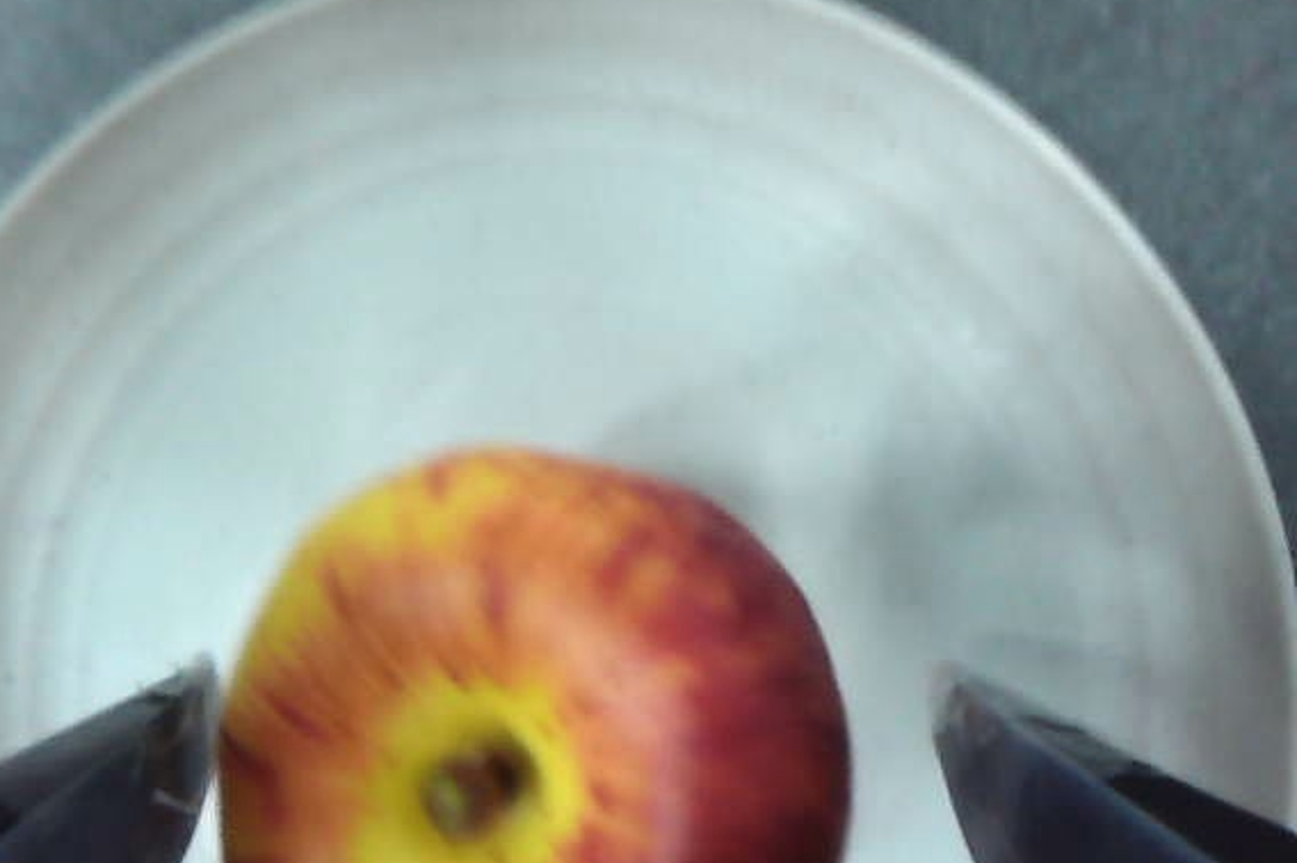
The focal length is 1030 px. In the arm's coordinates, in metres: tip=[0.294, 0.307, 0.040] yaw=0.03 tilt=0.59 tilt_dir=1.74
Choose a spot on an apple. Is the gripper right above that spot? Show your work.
Apple: at (533, 738)
Where the gripper would land: (583, 691)
Error right in the picture ≈ -0.001 m
Error up in the picture ≈ -0.006 m
Picture right, in the arm's axes = (cos(yaw), sin(yaw)) = (cos(0.03), sin(0.03)) = (1.000, 0.030)
Picture up, in the arm's axes = (-sin(yaw), cos(yaw)) = (-0.030, 1.000)
Move = error right · picture right + error up · picture up = -0.001 · (1.000, 0.030) + (-0.006) · (-0.030, 1.000) = (-0.001, -0.006) m
Target = tip + move = (0.294, 0.307) + (-0.001, -0.006) = (0.293, 0.301) m
Distance to move = √((-0.001)² + (-0.006)²) = 0.006 m
Lined up (within 0.02 m)? 0.006 < 0.02, so yes
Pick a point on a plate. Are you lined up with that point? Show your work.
Plate: at (635, 245)
Where the gripper would land: (583, 691)
Error right in the picture ≈ 0.006 m
Error up in the picture ≈ 0.073 m
Picture right, in the arm's axes = (cos(yaw), sin(yaw)) = (cos(0.03), sin(0.03)) = (1.000, 0.030)
Picture up, in the arm's axes = (-sin(yaw), cos(yaw)) = (-0.030, 1.000)
Move = error right · picture right + error up · picture up = 0.006 · (1.000, 0.030) + 0.073 · (-0.030, 1.000) = (0.004, 0.073) m
Target = tip + move = (0.294, 0.307) + (0.004, 0.073) = (0.298, 0.380) m
Distance to move = √(0.004² + 0.073²) = 0.073 m
Lined up (within 0.02 m)? 0.073 ≥ 0.02, so no
